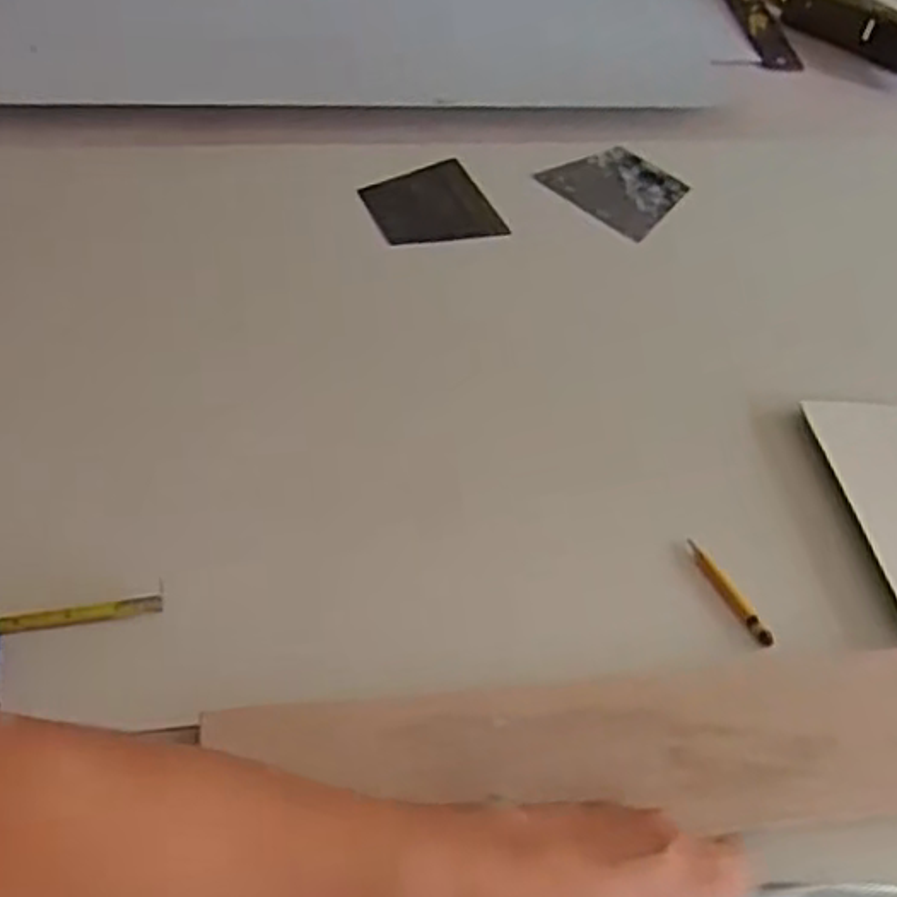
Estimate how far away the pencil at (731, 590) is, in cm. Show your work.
Edges: (686, 540), (771, 647)
Real span parallel to the image plane ≈ 7.8 cm
Apparent span = √((771 - 686)² + (647 - 540)²) = 137 px
Focal length ≈ 990 px
Distance from the camera = focal length · real span / apparent span = 990 · 7.8 / 137 = 56.4 cm
